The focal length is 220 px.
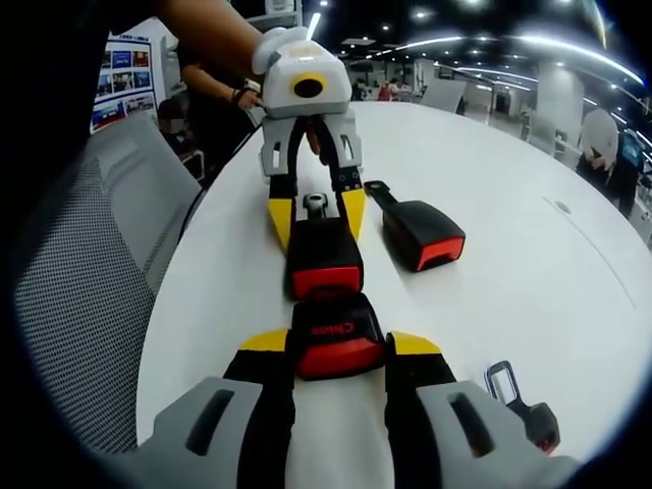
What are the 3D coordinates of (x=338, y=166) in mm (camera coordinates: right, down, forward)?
(5, -66, 185)

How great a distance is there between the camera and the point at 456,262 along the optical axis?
168 millimetres

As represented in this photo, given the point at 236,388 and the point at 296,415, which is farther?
the point at 296,415

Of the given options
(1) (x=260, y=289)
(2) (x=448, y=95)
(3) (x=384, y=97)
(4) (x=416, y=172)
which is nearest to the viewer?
(1) (x=260, y=289)

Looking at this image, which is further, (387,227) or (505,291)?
(387,227)

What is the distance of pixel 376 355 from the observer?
0.098 metres

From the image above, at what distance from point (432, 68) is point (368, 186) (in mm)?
6411

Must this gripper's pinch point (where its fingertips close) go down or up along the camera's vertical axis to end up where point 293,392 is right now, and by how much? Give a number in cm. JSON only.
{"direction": "down", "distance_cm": 2.8}

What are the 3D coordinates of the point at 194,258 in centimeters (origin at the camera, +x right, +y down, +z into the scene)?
(-15.1, 2.0, 20.0)

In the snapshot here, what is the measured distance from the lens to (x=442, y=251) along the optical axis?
15.2 cm

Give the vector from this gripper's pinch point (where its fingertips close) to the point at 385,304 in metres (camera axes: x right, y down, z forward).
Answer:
(0.034, -0.016, 0.021)

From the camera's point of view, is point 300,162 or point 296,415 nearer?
point 296,415

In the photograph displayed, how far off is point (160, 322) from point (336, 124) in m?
0.244

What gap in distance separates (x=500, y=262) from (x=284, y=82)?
0.243 m

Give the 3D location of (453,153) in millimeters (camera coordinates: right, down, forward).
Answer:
(270, -194, 399)

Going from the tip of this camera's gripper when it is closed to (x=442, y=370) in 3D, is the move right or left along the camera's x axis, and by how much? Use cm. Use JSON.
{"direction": "right", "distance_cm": 3.8}

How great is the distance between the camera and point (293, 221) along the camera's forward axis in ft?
0.622

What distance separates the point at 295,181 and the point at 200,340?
0.522ft

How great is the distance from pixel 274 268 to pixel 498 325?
190 mm

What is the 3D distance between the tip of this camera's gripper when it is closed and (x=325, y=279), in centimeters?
3.9

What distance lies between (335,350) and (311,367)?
16 millimetres

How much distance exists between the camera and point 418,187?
27.4 centimetres

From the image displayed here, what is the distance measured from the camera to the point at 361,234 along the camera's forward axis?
0.677ft

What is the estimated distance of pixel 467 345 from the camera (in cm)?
11.0

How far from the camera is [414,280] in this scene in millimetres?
159

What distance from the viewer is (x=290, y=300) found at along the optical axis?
156 millimetres

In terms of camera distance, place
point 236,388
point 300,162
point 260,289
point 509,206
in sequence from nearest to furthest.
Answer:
point 236,388, point 260,289, point 509,206, point 300,162
